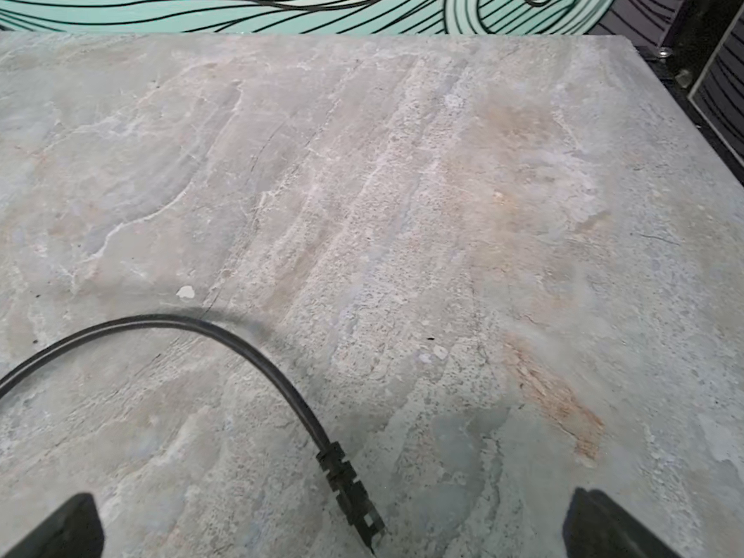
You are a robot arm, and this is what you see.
How much more forward travel do the fingers need to be level with the black plug? Measure in cm. Leave out the unit.
4.4
